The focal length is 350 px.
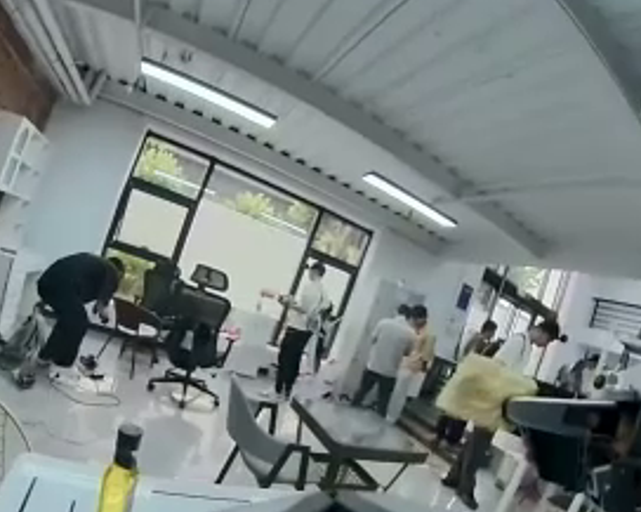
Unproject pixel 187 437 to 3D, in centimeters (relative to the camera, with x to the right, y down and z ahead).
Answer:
(-98.1, 128.9, 226.7)

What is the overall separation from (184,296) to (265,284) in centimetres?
198.5

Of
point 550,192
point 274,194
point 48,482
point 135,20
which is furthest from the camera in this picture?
point 274,194

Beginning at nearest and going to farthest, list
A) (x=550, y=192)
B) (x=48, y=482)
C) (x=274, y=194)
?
(x=48, y=482) → (x=550, y=192) → (x=274, y=194)

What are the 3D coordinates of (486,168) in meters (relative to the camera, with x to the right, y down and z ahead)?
(1.544, -0.855, 3.190)

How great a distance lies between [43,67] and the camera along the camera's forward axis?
9.528ft

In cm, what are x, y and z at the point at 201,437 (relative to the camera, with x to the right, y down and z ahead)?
(-90.6, 133.4, 235.8)

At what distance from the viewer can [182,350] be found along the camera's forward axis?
2748 millimetres

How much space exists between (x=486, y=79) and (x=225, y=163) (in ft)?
11.197

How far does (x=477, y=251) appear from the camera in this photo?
15.503 feet

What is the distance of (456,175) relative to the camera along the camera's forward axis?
3.528m

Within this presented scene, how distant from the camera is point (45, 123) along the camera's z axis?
3554 millimetres

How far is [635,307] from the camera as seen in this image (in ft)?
13.684

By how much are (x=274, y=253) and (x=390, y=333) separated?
194.8cm

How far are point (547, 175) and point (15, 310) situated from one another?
495.6cm

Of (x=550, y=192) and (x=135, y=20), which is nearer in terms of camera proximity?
(x=135, y=20)

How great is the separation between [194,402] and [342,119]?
109.55 inches

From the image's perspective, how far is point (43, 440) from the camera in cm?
152.5

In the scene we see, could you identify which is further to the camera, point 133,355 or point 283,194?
point 283,194

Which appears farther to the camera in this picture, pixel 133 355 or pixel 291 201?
pixel 291 201

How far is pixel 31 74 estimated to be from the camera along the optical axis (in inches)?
110.24

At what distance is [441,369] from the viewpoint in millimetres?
4904

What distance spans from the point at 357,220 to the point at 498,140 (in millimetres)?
2524
